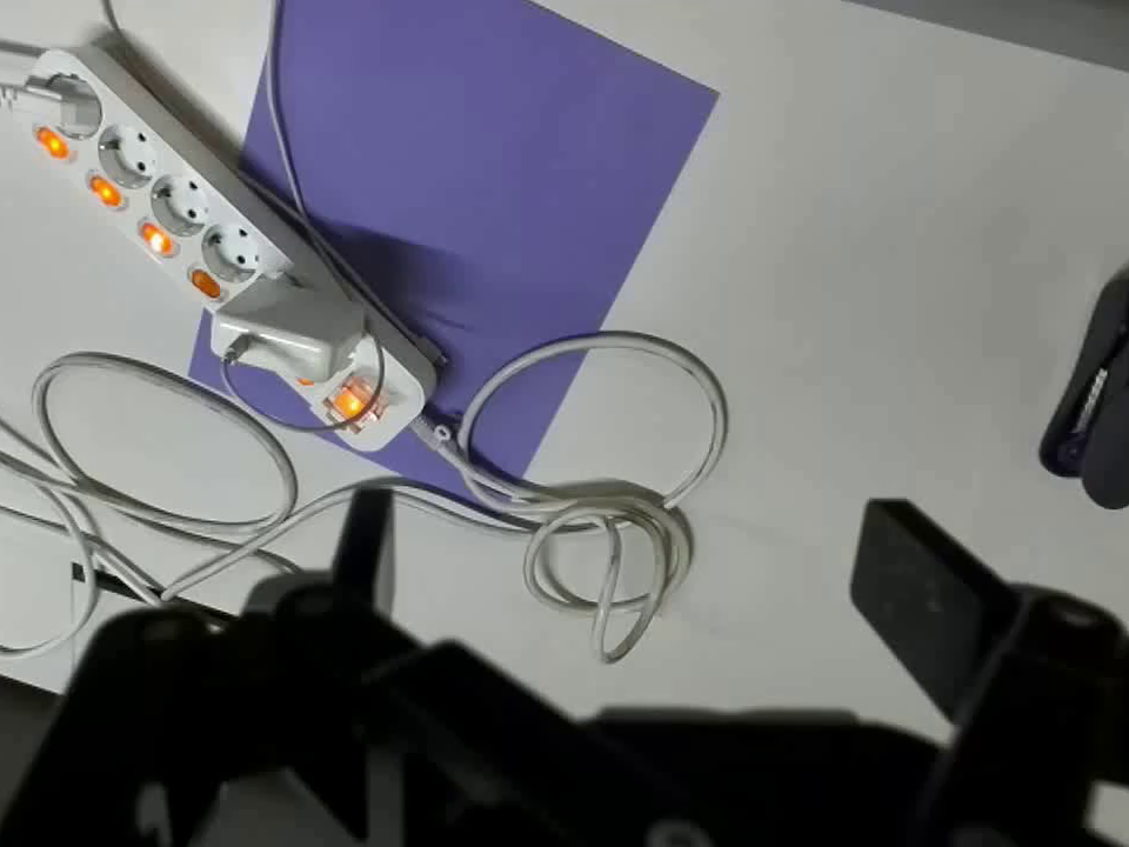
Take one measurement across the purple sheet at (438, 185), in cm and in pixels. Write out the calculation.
Real size ≈ 25.8 cm
Opposite edges: (257, 96), (625, 277)
Size in pixels = √((625 - 257)² + (277 - 96)²) = 410 px
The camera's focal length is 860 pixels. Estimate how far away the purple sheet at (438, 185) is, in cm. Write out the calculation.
Distance from the camera = focal length · real size / size in pixels = 860 · 25.8 / 410 = 54.1 cm
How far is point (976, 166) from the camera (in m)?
0.483
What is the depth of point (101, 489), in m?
0.717
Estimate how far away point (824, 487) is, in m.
0.589
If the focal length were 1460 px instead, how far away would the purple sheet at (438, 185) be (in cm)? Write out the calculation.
Distance from the camera = focal length · real size / size in pixels = 1460 · 25.8 / 410 = 91.9 cm
